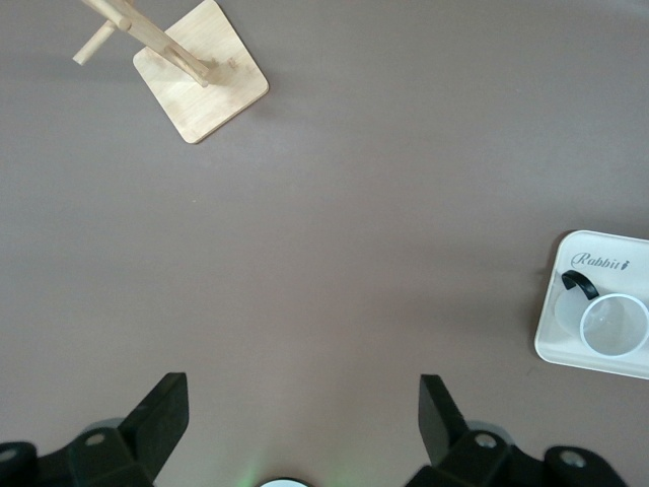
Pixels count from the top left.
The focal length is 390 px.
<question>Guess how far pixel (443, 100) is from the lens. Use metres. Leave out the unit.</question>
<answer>0.599</answer>
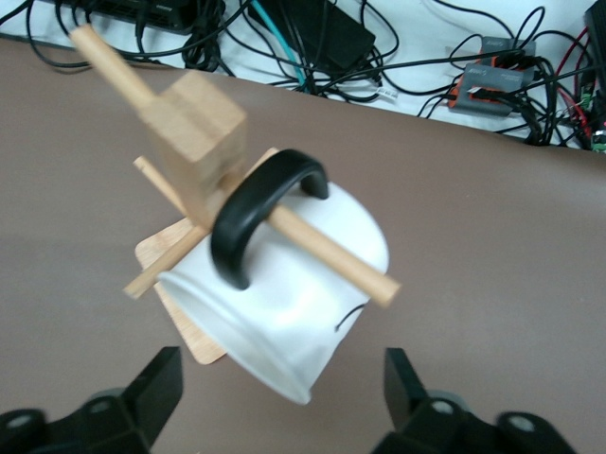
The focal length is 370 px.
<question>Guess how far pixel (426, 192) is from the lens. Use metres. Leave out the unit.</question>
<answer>0.517</answer>
